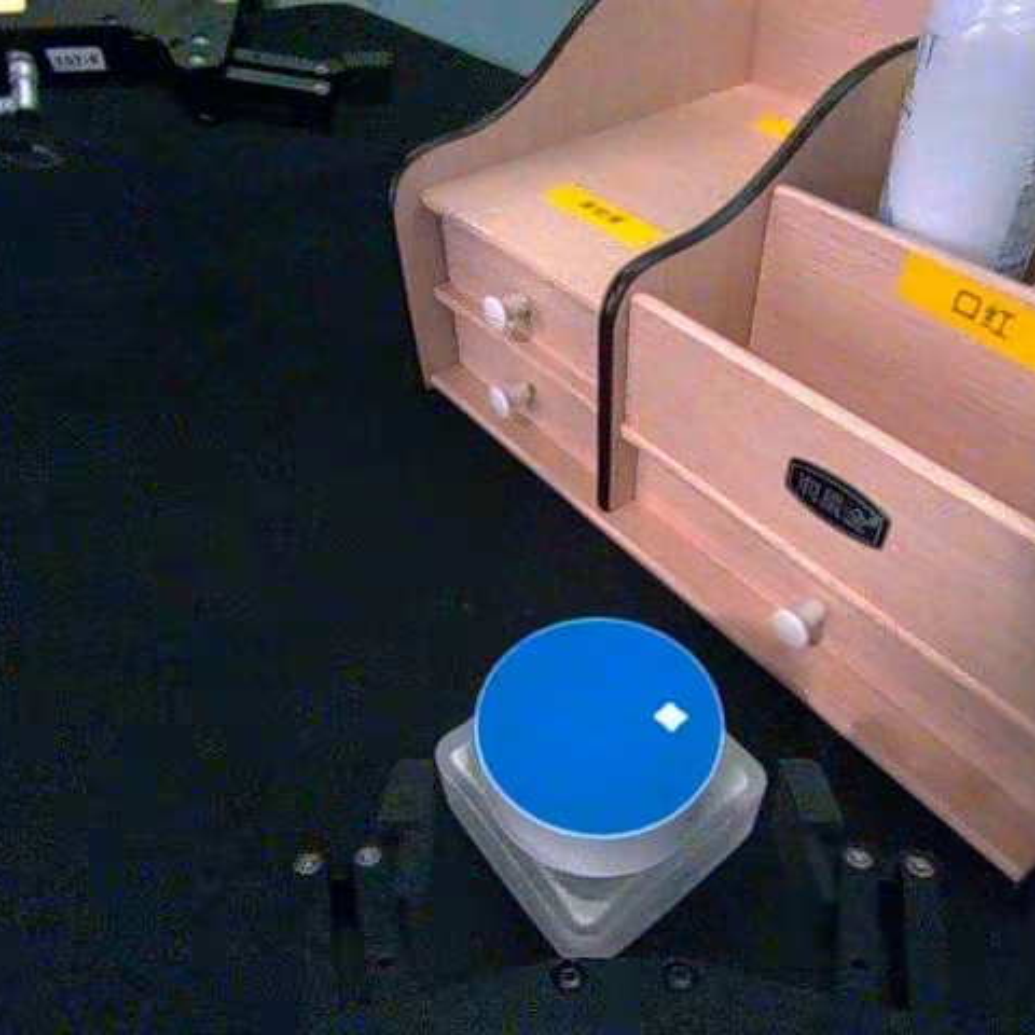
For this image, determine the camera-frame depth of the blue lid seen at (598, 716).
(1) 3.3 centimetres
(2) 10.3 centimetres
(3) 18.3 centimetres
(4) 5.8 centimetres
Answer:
3
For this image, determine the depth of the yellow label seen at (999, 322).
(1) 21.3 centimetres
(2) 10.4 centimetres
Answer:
1
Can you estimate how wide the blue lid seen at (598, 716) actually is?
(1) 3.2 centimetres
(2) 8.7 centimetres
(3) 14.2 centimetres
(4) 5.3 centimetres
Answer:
4
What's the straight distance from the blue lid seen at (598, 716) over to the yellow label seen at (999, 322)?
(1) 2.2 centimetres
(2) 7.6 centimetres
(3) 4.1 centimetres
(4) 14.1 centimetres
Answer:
4
